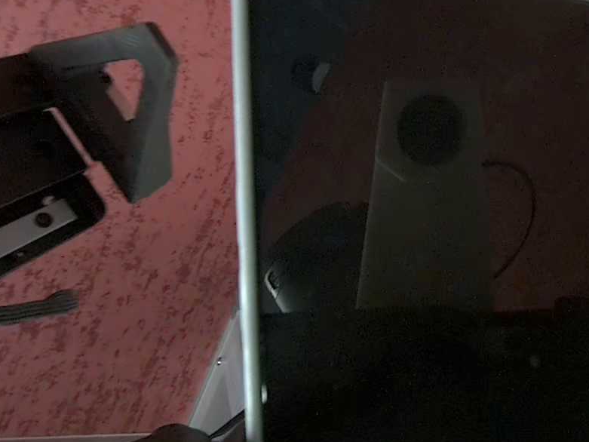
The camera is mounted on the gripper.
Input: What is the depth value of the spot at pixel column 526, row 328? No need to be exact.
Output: The spot at pixel column 526, row 328 sits about 8 cm away.
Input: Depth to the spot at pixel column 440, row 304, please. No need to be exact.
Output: 8 cm from the camera.
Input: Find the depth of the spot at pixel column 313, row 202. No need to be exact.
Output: Somewhere near 9 cm.
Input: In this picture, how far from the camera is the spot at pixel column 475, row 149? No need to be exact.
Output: 8 cm.
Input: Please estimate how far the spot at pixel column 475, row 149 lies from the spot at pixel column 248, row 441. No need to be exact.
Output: That's roughly 6 cm.
